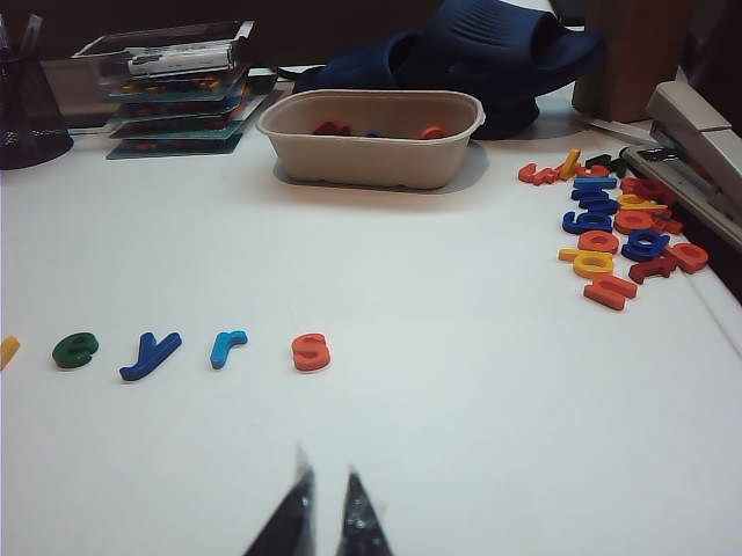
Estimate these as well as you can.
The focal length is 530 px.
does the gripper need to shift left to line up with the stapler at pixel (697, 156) No.
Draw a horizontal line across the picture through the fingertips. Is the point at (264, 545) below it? Yes.
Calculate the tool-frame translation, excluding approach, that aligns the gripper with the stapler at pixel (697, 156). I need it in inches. Right by 9.0 in and down by 1.6 in.
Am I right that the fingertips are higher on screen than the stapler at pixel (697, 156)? No.
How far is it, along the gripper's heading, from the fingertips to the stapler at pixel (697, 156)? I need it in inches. 12.0 in.
